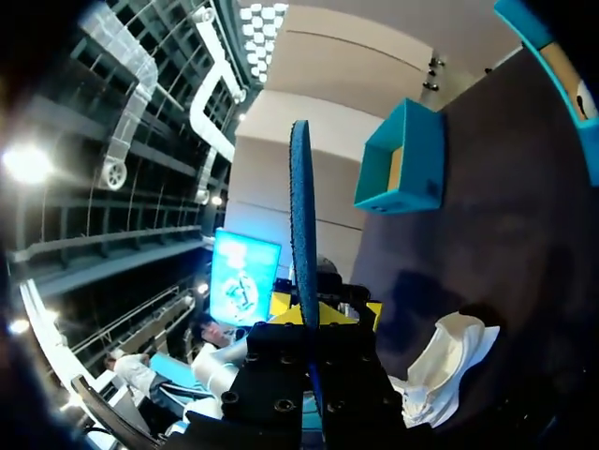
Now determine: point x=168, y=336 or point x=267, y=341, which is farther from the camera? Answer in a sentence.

Point x=168, y=336 is the more distant one.

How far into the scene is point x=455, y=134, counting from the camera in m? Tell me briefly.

Looks like 0.38 m.

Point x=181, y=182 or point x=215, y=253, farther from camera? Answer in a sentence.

Point x=181, y=182 is the farther one.

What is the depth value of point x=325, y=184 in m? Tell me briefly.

Around 1.85 m.

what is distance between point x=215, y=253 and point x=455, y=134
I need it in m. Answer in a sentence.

It's about 1.92 m.

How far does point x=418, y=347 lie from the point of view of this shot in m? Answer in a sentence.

Point x=418, y=347 sits about 0.37 m away.

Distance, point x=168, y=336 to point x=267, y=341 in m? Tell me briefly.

approx 7.43 m

